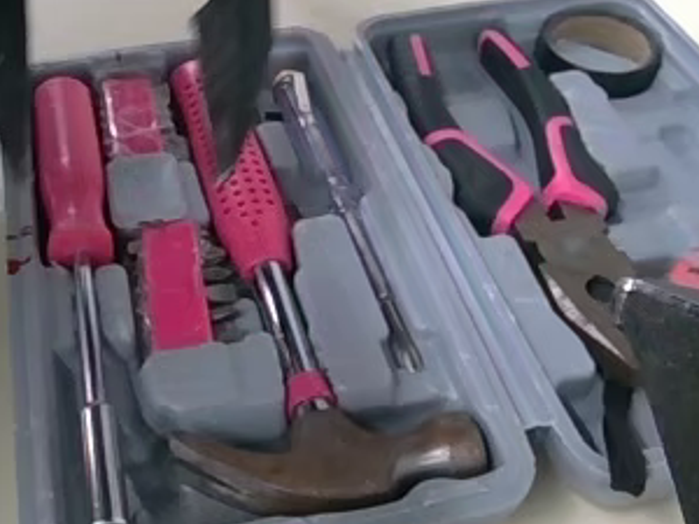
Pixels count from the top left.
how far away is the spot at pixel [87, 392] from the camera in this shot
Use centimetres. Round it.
23
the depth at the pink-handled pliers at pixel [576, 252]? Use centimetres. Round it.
27
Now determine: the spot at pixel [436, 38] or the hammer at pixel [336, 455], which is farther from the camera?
spot at pixel [436, 38]
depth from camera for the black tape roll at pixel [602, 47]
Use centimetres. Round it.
35
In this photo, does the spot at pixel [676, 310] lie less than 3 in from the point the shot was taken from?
no
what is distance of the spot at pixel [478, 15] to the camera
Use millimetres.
346
